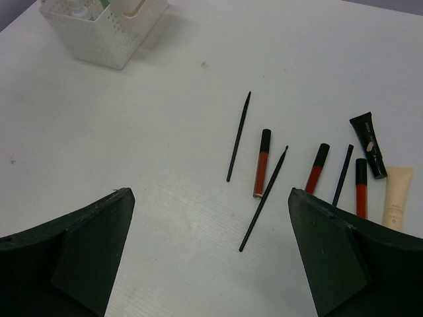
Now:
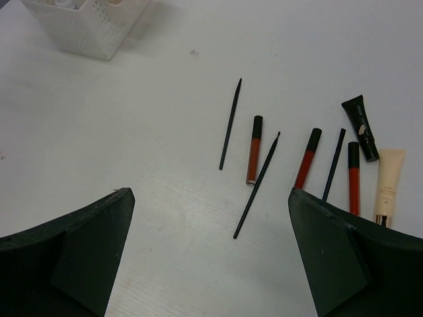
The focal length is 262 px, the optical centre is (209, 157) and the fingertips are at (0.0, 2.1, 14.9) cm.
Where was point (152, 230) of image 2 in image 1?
[158, 239]
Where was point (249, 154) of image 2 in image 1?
[257, 167]
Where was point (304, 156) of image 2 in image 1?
[311, 171]
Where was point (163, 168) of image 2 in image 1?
[171, 177]
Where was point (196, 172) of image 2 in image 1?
[204, 183]
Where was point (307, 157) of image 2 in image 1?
[314, 172]
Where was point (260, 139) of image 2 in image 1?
[267, 153]
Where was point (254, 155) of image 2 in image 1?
[261, 168]
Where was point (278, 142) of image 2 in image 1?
[286, 157]
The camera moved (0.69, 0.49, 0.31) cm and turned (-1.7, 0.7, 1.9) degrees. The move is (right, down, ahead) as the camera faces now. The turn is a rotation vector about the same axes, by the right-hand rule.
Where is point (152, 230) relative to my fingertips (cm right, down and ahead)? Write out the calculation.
Same point in image 1: (158, 239)
Lens distortion: small
Without the rotation = (158, 239) rotated by (1.7, -0.7, -1.9) degrees = (158, 232)
Shift in x = 158 - 152 = 6 px, too small to triangulate
Depth ≈ 33.3 cm
Right of the camera = (x - centre x) · depth / focal length = (152 - 209) · 33.3 / 262 = -7.2 cm
Down from the camera = (y - centre y) · depth / focal length = (230 - 157) · 33.3 / 262 = 9.3 cm
Offset = (right, down, depth) - fingertips = (-7.2, 9.3, 33.3) - (0.0, 2.1, 14.9) = (-7.2, 7.2, 18.4) cm
Between the fingers? no
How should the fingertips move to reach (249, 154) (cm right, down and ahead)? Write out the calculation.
Same point in image 1: (257, 167)
Lens distortion: small
Without the rotation = (257, 167) rotated by (1.7, -0.7, -1.9) degrees = (254, 158)
Shift in x = 254 - 249 = 5 px, too small to triangulate
Depth ≈ 35.5 cm
Right of the camera = (x - centre x) · depth / focal length = (249 - 209) · 35.5 / 262 = 5.4 cm
Down from the camera = (y - centre y) · depth / focal length = (154 - 157) · 35.5 / 262 = -0.4 cm
Offset = (right, down, depth) - fingertips = (5.4, -0.4, 35.5) - (0.0, 2.1, 14.9) = (5.4, -2.5, 20.6) cm
Between the fingers? no
